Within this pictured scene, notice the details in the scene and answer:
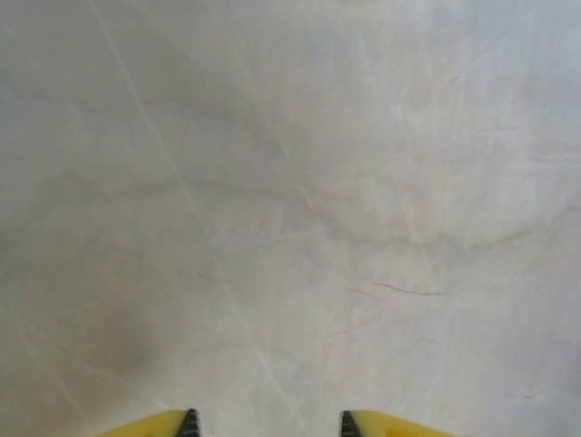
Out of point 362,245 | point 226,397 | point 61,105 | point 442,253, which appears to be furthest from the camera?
point 442,253

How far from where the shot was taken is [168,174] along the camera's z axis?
0.096 metres

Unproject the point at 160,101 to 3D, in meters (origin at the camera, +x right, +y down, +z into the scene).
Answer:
(-0.024, -0.021, 0.092)

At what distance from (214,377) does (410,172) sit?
75 mm

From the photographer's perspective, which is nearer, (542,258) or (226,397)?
(226,397)

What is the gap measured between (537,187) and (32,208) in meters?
0.169

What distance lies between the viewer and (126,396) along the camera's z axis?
97 mm

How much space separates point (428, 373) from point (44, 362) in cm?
12.0

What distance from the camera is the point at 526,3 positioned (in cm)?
16.2

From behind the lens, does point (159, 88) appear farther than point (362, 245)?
No

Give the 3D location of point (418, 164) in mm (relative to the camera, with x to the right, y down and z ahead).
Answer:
(35, -15, 142)

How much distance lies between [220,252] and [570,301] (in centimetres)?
18.3

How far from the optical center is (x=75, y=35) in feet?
0.268

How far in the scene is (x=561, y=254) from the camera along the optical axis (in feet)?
0.688

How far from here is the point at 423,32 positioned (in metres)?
0.135

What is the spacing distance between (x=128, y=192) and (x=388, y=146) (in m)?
0.070

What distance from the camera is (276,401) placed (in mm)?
123

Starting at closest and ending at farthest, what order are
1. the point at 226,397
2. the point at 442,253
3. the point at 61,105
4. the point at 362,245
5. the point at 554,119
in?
1. the point at 61,105
2. the point at 226,397
3. the point at 362,245
4. the point at 442,253
5. the point at 554,119

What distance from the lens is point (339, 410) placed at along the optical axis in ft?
0.454

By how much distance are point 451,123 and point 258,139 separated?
2.68 inches

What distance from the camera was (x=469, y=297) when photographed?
171 mm

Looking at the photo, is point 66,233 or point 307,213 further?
point 307,213

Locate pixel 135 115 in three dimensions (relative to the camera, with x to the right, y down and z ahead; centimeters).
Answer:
(-2.8, -1.8, 9.0)
